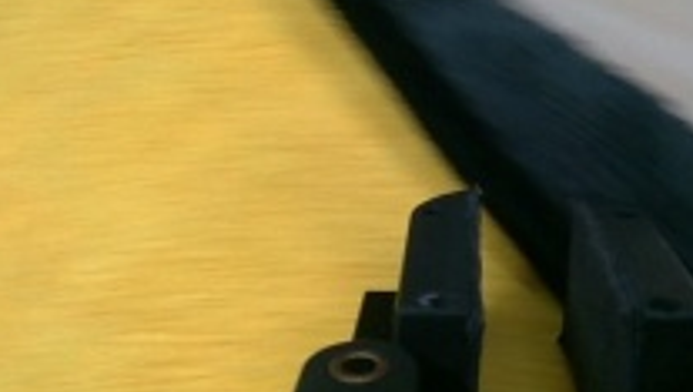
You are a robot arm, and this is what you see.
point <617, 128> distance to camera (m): 0.11
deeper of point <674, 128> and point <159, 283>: point <159, 283>
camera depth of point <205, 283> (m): 0.13
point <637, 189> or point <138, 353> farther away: point <138, 353>
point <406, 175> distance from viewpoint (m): 0.12
